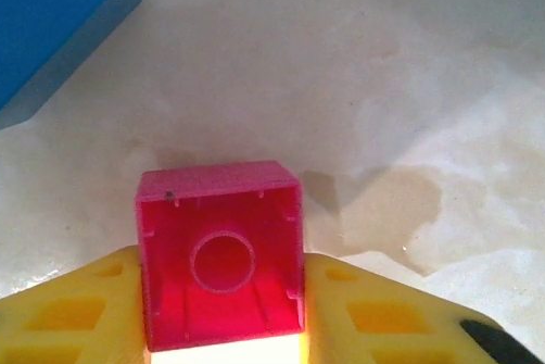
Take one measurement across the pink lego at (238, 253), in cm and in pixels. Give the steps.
True size ≈ 3.1 cm
Endpoints: (142, 261), (302, 248)
Size in pixels = sqrt((302 - 142)^2 + (261 - 248)^2) = 161 px
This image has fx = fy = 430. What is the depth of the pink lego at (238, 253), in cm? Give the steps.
Distance = focal length * true size / size in pixels = 430 * 3.1 / 161 = 8.3 cm
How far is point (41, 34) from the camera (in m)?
0.066
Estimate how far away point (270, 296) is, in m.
0.085
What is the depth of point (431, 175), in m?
0.112
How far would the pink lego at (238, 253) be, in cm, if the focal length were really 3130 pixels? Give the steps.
Distance = focal length * true size / size in pixels = 3130 * 3.1 / 161 = 60.3 cm
